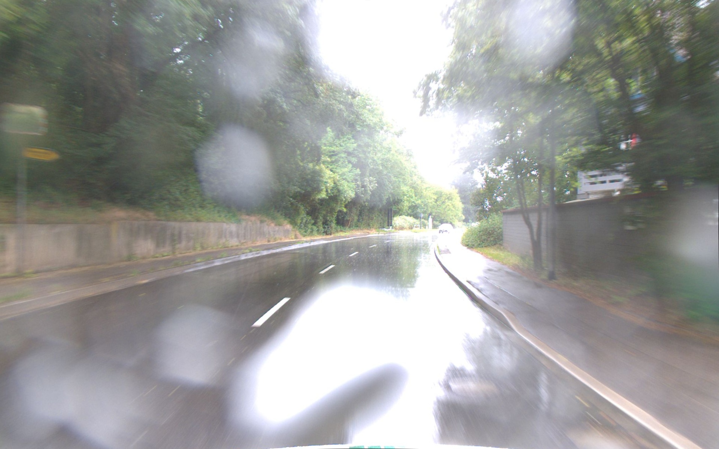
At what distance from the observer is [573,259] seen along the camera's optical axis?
16.4 m

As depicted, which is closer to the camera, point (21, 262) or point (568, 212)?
point (21, 262)

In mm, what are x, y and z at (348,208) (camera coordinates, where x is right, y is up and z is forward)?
(-1649, 1159, 60774)

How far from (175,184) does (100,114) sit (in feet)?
12.4

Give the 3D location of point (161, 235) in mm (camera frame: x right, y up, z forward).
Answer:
(-6881, -477, 20371)

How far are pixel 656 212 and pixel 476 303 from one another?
3.78m

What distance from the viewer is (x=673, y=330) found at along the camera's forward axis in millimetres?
8112

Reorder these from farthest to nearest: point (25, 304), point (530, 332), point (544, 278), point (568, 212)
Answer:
1. point (568, 212)
2. point (544, 278)
3. point (25, 304)
4. point (530, 332)

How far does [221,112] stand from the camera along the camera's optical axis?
35.9 m

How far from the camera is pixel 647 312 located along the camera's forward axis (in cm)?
919

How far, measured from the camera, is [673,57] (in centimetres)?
1022

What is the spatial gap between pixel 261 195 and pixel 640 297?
1052 inches

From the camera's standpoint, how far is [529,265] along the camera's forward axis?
17.7 meters

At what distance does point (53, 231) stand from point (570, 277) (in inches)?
480

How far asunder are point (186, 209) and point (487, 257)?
39.0ft

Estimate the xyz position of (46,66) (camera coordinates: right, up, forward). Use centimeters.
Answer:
(-607, 279, 1150)

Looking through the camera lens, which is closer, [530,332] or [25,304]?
[530,332]

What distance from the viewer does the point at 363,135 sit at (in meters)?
67.6

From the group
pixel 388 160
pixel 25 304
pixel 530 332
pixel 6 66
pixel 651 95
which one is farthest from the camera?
pixel 388 160

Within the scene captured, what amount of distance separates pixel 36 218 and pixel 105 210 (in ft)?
12.5

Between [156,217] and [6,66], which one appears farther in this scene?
[156,217]

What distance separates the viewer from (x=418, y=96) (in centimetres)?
1272

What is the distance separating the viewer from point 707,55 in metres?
10.4
